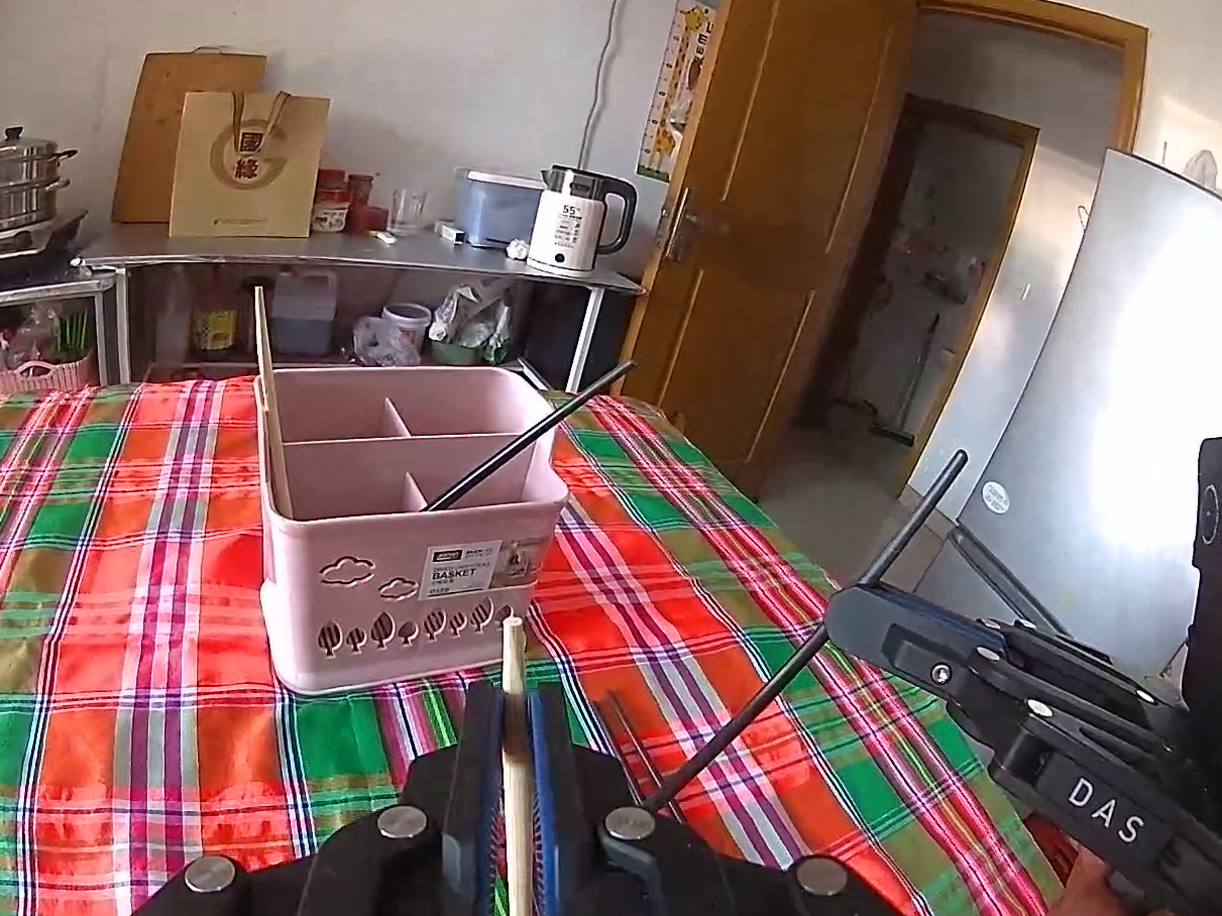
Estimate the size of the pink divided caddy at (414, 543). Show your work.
True size ≈ 16.9 cm
Opposite edges: (414, 367), (414, 675)
Size in pixels = 675 - 367 = 308 px
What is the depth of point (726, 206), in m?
1.276
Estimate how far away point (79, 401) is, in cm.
47.9
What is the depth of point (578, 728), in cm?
33.0
